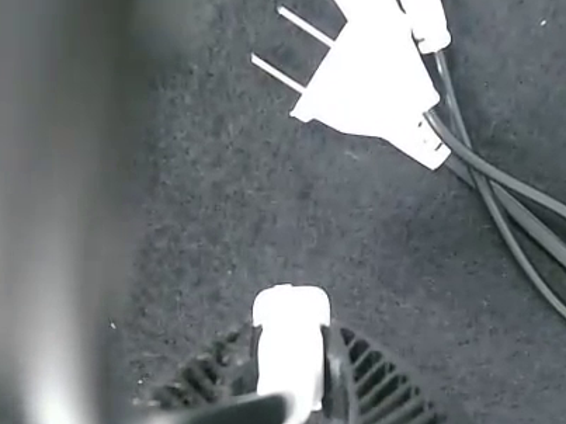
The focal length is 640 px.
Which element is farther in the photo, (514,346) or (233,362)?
(514,346)

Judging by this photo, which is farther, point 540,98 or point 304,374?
point 540,98

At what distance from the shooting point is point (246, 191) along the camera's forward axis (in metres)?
0.17

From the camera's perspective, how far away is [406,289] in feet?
0.56

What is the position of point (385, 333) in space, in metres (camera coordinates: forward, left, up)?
(0.174, -0.028, -0.034)

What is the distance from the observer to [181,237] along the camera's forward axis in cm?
17.2

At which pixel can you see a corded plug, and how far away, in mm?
(292, 374), 113 mm

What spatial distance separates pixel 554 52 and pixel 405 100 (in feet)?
0.13

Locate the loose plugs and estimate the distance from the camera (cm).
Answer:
[361,79], 15.3 cm

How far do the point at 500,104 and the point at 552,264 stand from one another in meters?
0.05

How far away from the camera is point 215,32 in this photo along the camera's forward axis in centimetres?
15.9

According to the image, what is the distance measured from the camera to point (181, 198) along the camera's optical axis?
0.17 m

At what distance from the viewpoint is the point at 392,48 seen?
5.81 inches

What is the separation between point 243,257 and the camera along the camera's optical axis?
17.2 cm

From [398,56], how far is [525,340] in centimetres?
8.6

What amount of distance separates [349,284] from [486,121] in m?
0.06

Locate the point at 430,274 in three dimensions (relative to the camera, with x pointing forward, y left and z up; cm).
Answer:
(17.0, -4.0, -1.7)

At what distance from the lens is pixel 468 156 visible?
15.3 cm

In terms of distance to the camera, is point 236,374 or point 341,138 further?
point 341,138
